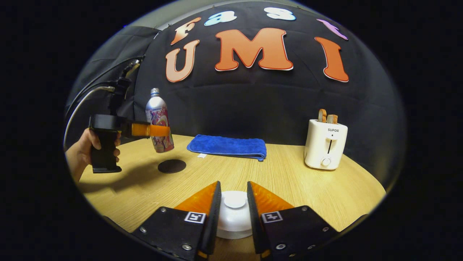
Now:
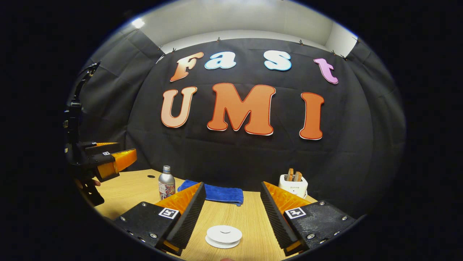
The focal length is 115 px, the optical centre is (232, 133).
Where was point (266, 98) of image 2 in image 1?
[276, 37]
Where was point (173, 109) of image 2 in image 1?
[177, 64]
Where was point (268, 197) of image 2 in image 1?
on the gripper
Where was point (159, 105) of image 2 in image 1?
[163, 67]
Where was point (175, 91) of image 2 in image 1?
[178, 49]
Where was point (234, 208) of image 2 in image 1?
[255, 164]
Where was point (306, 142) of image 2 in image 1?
[333, 83]
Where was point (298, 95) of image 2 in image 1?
[311, 38]
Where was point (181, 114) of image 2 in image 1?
[185, 66]
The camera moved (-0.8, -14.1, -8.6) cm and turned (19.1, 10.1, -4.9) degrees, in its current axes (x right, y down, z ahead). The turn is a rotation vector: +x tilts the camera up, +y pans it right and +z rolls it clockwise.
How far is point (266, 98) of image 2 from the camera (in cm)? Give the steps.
Match in image 1: (276, 37)
Lens distortion: too large to triangulate
Depth by eye: about 57.5 cm
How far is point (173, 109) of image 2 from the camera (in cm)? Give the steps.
Match in image 1: (177, 64)
Lens distortion: too large to triangulate
Depth by eye: about 68.2 cm
